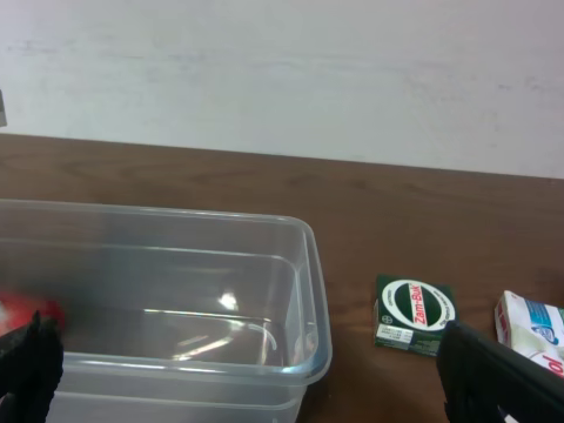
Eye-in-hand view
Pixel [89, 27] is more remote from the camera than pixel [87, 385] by 33.3cm.
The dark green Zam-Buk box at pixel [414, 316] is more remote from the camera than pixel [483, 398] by 21.9cm.
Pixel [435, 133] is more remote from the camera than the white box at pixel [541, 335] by 27.7cm.
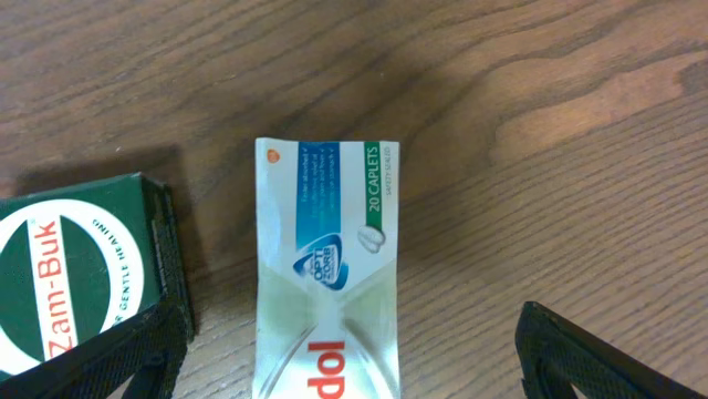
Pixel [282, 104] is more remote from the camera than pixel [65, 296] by 4.1cm.
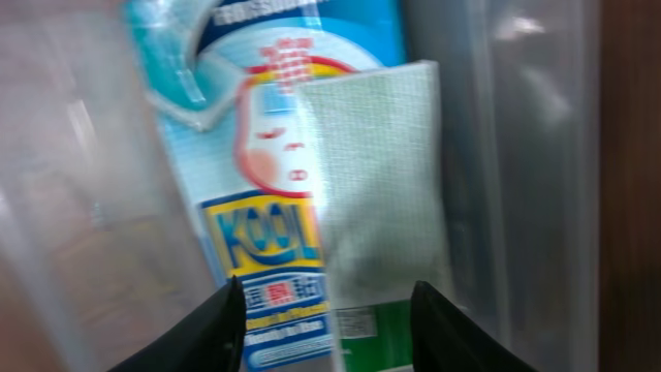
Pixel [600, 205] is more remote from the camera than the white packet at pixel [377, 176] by 7.4cm.
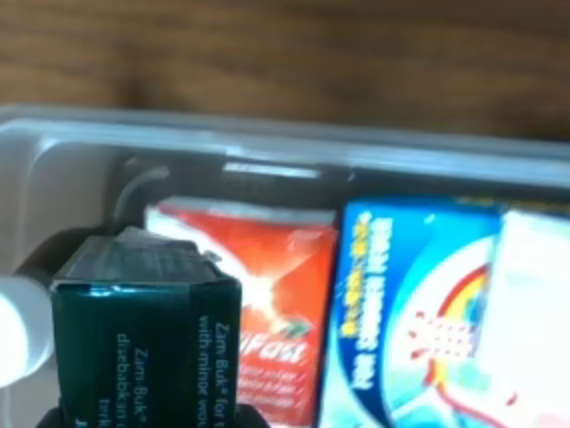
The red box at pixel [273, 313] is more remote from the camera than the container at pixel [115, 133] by 3.6cm.
